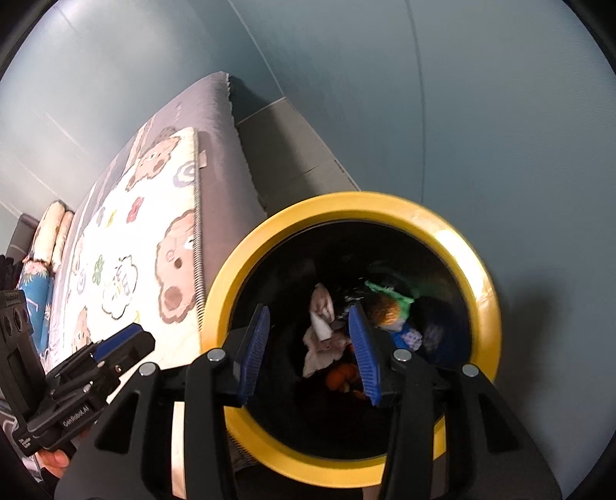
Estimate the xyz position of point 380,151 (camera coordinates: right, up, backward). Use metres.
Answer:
(0.152, 0.211, -0.464)

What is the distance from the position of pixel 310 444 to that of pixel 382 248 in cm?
22.1

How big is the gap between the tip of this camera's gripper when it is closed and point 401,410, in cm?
8.2

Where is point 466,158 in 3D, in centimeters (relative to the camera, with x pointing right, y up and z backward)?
(17.4, 10.1, -20.5)

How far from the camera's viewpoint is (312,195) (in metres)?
0.973

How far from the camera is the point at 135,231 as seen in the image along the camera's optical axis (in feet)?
1.404

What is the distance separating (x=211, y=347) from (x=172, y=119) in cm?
109.3

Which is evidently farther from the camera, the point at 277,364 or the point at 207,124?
the point at 207,124

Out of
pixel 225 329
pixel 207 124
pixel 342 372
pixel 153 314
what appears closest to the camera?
pixel 225 329

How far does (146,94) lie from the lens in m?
1.040

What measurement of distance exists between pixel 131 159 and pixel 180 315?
1119 mm

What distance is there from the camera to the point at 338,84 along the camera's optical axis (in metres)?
0.443

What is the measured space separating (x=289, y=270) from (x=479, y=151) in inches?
9.90

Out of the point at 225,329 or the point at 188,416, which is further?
the point at 225,329

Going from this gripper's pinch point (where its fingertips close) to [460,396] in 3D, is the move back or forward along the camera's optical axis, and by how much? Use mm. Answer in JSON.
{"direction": "back", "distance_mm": 74}

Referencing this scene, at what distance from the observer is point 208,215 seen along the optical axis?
0.394m

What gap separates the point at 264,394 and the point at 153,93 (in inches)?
69.73

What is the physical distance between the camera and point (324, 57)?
1.309 ft

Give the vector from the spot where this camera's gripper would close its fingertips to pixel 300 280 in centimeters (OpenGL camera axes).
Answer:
(-1.2, -0.3, -17.2)

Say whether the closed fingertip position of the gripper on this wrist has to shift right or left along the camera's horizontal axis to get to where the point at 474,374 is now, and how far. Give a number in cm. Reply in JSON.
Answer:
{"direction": "right", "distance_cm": 5.8}

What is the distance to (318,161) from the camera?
3.425 ft

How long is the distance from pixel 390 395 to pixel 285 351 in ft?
0.937

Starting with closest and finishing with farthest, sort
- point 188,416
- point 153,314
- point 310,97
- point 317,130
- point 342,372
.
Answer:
point 188,416, point 153,314, point 342,372, point 310,97, point 317,130

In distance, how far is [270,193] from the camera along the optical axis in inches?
41.91

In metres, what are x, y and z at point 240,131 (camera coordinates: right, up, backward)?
(-0.476, 0.811, -1.437)

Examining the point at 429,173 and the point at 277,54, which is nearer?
the point at 429,173

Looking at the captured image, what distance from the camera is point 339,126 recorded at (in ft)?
2.131
